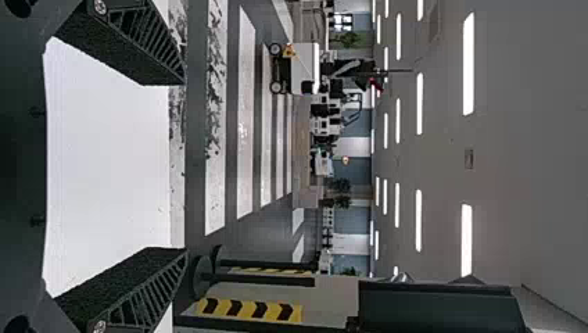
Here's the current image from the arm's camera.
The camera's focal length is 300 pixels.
the spot at column 260, row 317 depth value - 7 ft
z offset the spot at column 407, row 74 from the spot at column 201, row 32 - 17 ft
the spot at column 554, row 290 to the spot at column 201, row 32 dist - 11 ft
range offset the spot at column 554, row 290 behind the spot at column 175, row 167 - 1 ft
depth to the spot at column 346, row 49 - 41 ft
range to the spot at column 459, row 28 - 14 ft
